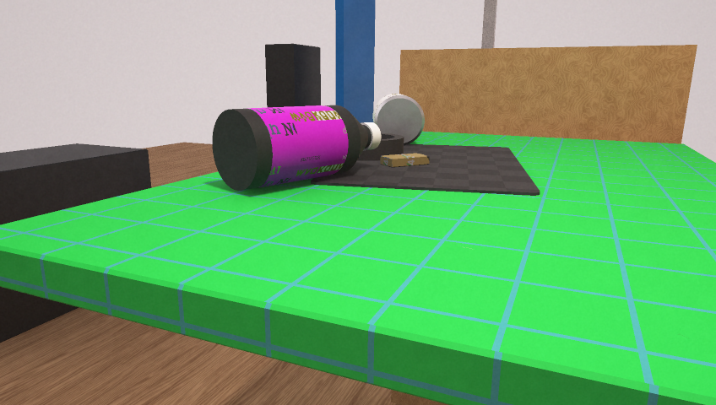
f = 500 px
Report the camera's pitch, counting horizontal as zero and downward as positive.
14°
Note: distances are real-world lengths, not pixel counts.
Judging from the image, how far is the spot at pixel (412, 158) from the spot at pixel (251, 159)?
21.6 centimeters
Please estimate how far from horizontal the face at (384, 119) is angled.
90°
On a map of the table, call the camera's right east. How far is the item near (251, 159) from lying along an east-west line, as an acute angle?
46°
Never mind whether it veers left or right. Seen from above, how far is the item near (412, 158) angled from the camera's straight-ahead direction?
62°
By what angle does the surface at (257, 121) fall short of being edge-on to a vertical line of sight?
48°
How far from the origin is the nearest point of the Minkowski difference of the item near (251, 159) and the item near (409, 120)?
17.6 centimeters
